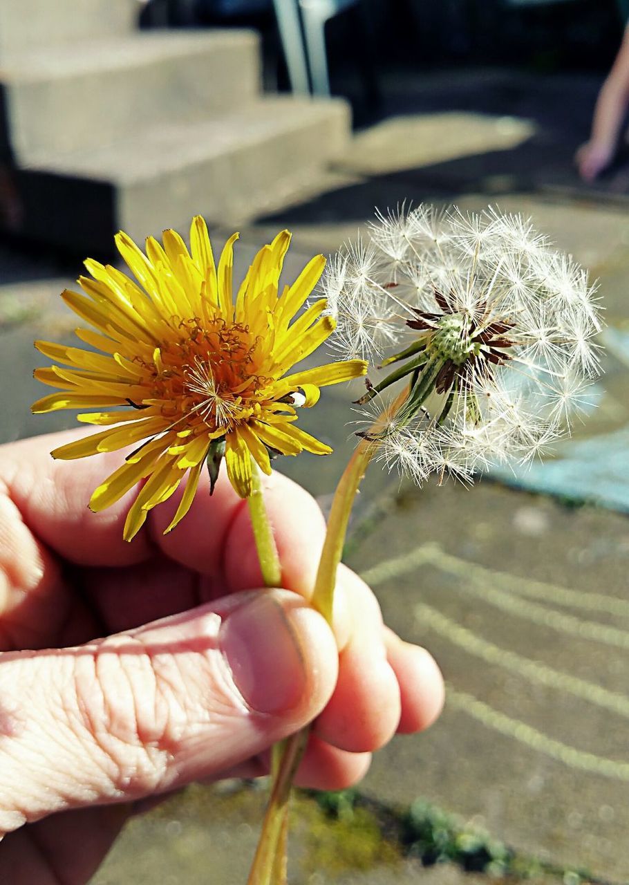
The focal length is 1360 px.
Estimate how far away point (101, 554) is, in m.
0.27
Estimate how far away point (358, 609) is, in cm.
25.4
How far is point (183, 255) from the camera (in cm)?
19.0
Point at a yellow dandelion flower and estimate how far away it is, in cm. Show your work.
Position in the image: (191, 367)
Edge pixels: (53, 452), (324, 264)
Size in the image = √((324 - 53)² + (452 - 264)²) = 330 px
Real size ≈ 4.6 cm
Distance = focal length × real size / size in the image = 1360 × 4.6 / 330 = 19.0 cm
